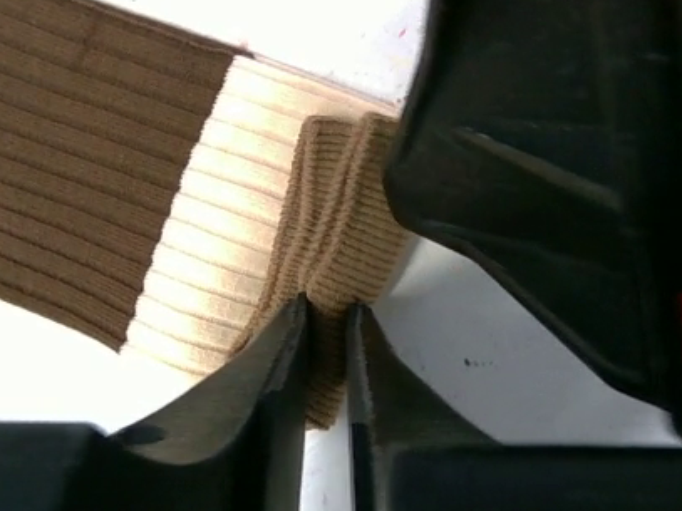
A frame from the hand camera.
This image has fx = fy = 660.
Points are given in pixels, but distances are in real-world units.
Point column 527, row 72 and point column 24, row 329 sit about 14.2cm from each other.
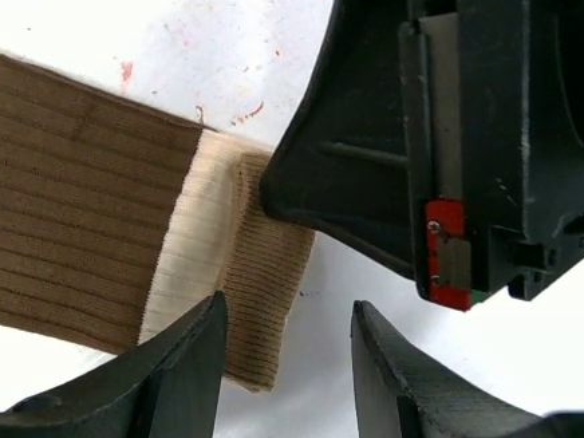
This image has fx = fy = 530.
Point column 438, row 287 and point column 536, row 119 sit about 3.4cm from each other.
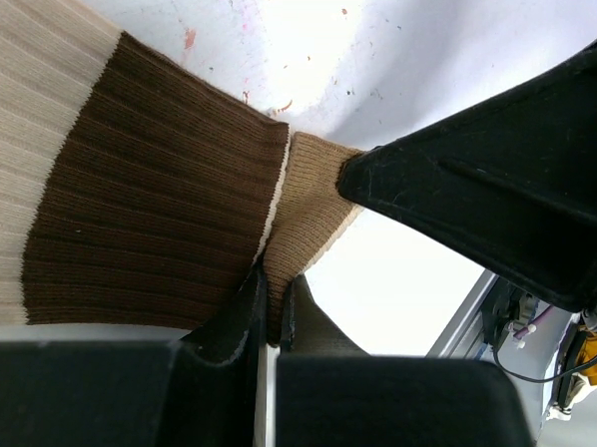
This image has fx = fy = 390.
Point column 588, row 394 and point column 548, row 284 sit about 81.3cm from each other.
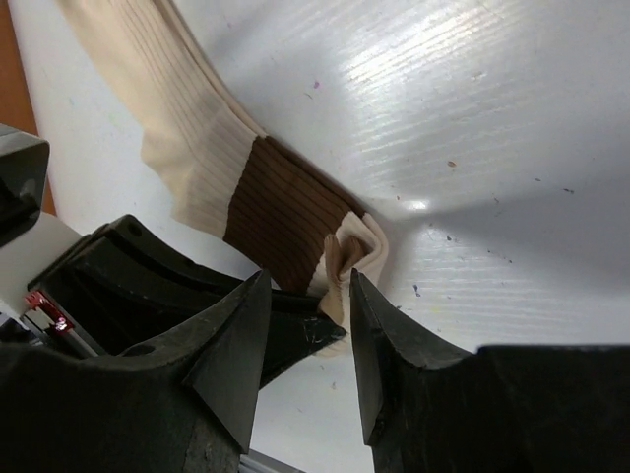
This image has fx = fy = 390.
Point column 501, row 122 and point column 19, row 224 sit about 19.3cm from each other.
